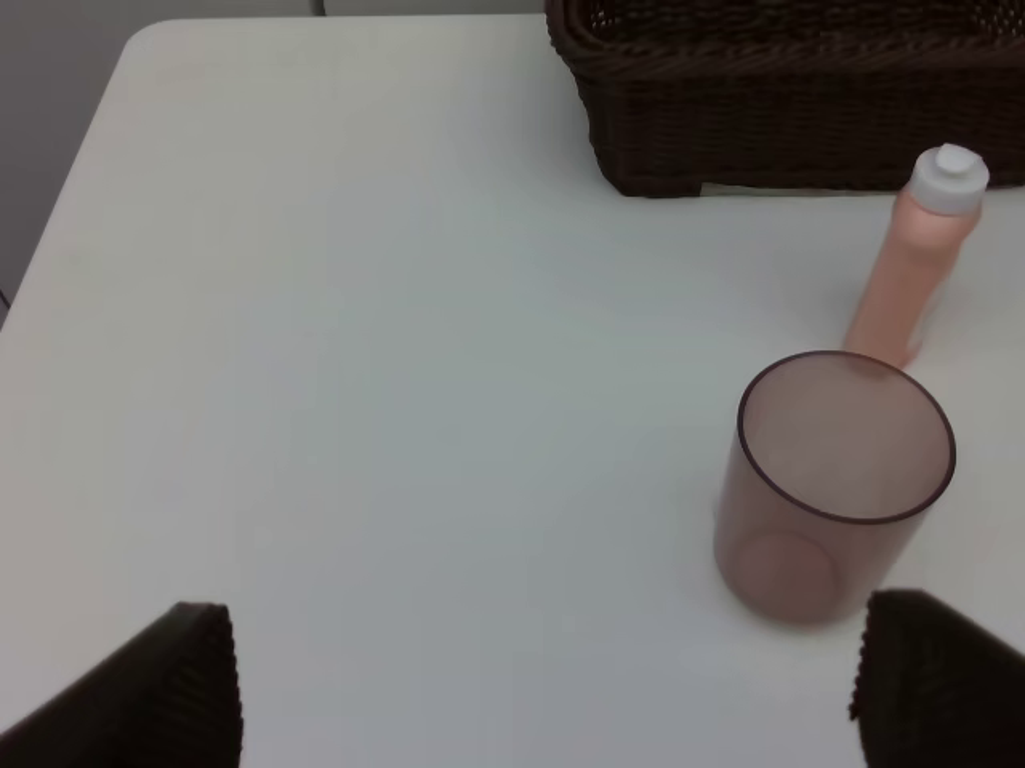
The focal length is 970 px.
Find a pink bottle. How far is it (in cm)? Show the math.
Position in the image: (916, 264)
Edge pixels: (884, 238), (952, 270)
Size in the image = sqrt((952 - 884)^2 + (270 - 238)^2) = 75 px
True size: about 3.1 cm
Distance = focal length * true size / size in the image = 970 * 3.1 / 75 = 40.1 cm
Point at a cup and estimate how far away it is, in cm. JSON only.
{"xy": [833, 482], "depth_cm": 38.8}
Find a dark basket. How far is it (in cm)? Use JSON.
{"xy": [801, 96], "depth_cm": 48.1}
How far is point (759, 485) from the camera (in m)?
0.322
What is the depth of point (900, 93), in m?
0.478
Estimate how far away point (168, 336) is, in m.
0.493
